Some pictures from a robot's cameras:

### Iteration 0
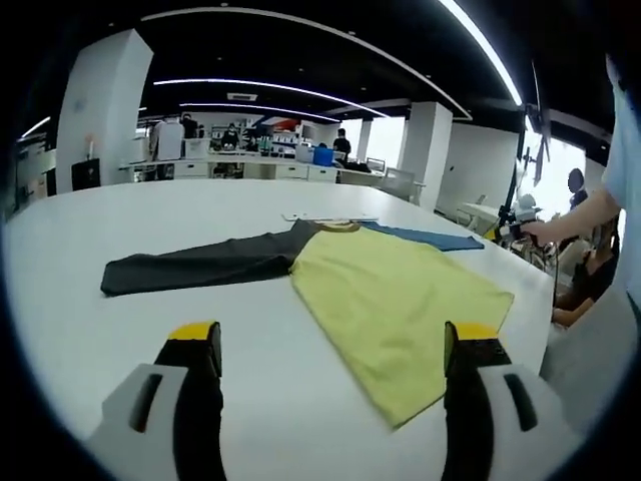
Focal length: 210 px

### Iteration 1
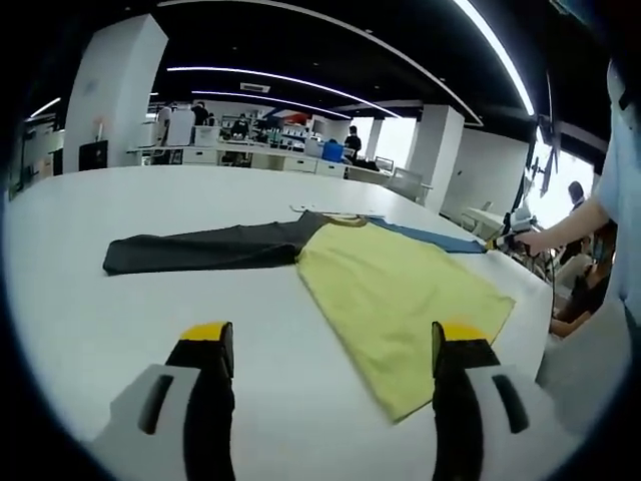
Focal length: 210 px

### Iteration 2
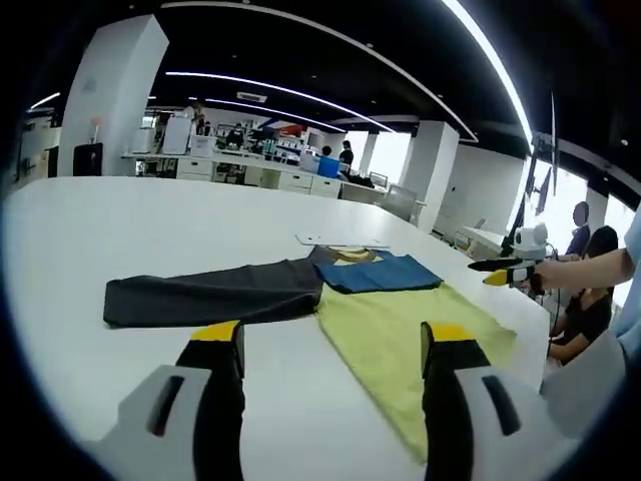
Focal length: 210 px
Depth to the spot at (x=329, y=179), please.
Approx. 2.5 m
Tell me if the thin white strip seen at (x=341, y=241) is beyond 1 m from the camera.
No
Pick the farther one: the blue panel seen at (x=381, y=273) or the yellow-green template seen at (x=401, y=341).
The blue panel
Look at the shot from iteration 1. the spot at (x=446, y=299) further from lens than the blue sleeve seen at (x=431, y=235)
No
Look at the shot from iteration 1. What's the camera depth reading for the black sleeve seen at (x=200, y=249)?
Approx. 0.3 m
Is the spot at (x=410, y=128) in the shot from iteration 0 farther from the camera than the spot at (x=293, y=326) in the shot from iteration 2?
Yes
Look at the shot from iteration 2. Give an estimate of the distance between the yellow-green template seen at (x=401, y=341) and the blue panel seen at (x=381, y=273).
Approx. 0.2 m
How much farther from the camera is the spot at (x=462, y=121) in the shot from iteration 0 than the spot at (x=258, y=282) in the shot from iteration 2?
3.6 m
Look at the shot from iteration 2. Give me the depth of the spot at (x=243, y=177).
Approx. 4.2 m
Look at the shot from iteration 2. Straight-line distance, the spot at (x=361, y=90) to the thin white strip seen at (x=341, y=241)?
Approx. 4.2 m
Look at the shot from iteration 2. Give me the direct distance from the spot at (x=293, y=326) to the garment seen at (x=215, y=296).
Approx. 0.1 m
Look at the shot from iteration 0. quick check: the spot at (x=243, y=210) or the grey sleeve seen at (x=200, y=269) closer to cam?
The grey sleeve seen at (x=200, y=269)
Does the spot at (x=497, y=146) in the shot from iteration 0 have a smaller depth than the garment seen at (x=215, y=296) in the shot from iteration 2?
No
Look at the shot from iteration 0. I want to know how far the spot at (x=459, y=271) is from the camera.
Approx. 0.4 m
